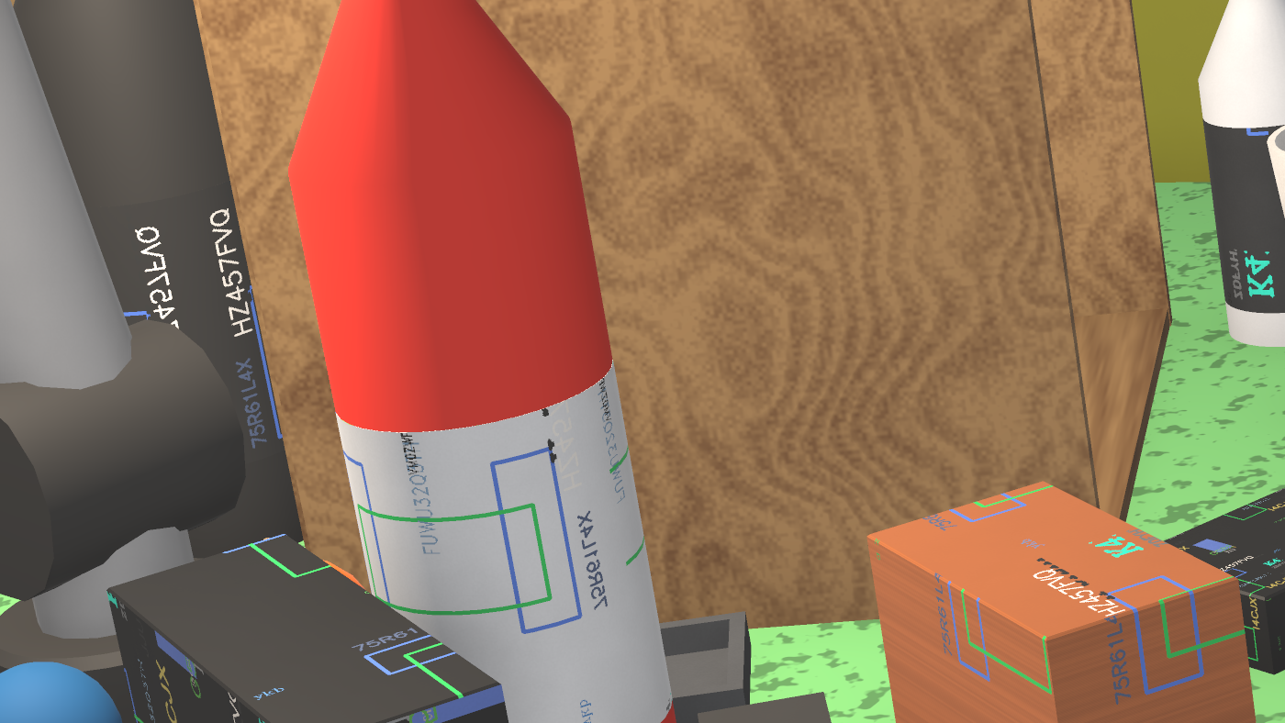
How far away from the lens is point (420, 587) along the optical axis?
112.7cm

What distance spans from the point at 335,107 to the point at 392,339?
0.234 ft

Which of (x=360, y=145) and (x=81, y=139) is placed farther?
(x=81, y=139)

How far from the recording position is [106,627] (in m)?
1.335

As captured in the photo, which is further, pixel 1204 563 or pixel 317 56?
pixel 317 56

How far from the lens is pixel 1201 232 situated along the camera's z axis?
5.648ft

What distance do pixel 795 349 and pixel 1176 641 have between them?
234 mm

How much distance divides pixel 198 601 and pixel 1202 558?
342 millimetres

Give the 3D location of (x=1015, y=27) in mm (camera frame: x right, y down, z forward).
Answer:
(126, -113, 1243)

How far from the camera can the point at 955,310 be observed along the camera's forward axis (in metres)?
1.280

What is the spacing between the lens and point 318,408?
1342 millimetres

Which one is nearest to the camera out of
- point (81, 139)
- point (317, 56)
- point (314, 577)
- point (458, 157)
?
point (458, 157)

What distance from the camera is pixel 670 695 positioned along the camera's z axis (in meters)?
1.174

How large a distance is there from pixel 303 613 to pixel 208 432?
0.207 m

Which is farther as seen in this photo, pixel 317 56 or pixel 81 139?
pixel 81 139

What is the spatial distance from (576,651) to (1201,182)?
0.776 metres

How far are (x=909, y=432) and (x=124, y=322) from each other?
0.953ft

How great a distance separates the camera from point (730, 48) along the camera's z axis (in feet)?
4.152

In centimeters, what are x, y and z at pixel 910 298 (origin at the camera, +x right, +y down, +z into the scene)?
(9.3, -2.2, 128.1)

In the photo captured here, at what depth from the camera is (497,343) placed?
43.25 inches

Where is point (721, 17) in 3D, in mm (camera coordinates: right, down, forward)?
(27, -118, 1263)

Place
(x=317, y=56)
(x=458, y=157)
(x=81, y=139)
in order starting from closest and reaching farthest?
(x=458, y=157) < (x=317, y=56) < (x=81, y=139)

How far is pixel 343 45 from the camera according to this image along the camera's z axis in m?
1.099
